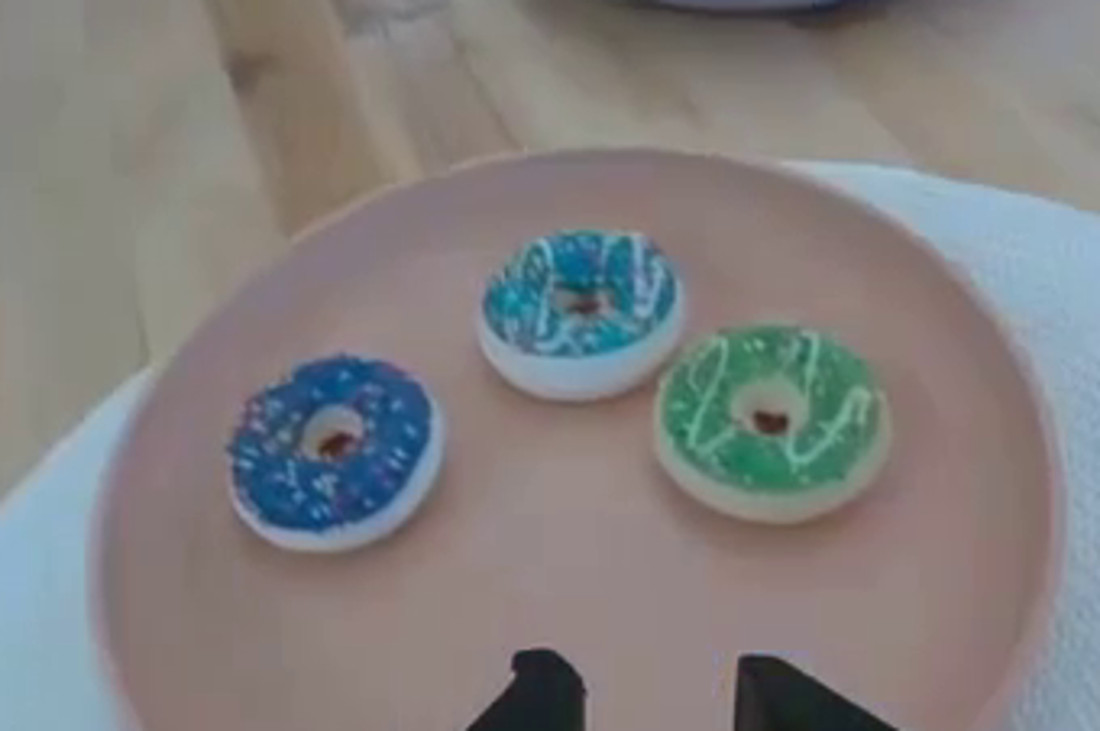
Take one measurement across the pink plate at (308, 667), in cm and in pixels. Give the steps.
Actual size ≈ 18.8 cm
Opposite edges: (121, 451), (1042, 615)
Size in pixels = √((1042 - 121)² + (615 - 451)²) = 935 px
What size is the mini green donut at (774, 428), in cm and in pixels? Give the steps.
Actual size ≈ 4.7 cm
Opposite edges: (658, 425), (888, 425)
Size in pixels = 888 - 658 = 230 px
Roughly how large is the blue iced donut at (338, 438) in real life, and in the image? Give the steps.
Actual size ≈ 4.9 cm
Opposite edges: (228, 454), (441, 454)
Size in pixels = 441 - 228 = 213 px
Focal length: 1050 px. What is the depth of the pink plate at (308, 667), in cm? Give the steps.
Distance from the camera = focal length · actual size / size in pixels = 1050 · 18.8 / 935 = 21.1 cm
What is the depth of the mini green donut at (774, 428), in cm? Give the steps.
Distance from the camera = focal length · actual size / size in pixels = 1050 · 4.7 / 230 = 21.5 cm
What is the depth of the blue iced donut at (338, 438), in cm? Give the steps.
Distance from the camera = focal length · actual size / size in pixels = 1050 · 4.9 / 213 = 24.2 cm
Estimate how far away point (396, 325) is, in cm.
26.3
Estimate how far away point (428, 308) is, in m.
0.265
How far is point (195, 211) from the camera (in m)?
0.319
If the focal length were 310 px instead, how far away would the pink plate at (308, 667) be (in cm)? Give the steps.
Distance from the camera = focal length · actual size / size in pixels = 310 · 18.8 / 935 = 6.2 cm
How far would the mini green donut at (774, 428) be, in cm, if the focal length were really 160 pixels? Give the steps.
Distance from the camera = focal length · actual size / size in pixels = 160 · 4.7 / 230 = 3.3 cm
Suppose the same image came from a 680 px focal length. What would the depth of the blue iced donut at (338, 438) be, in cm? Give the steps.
Distance from the camera = focal length · actual size / size in pixels = 680 · 4.9 / 213 = 15.6 cm
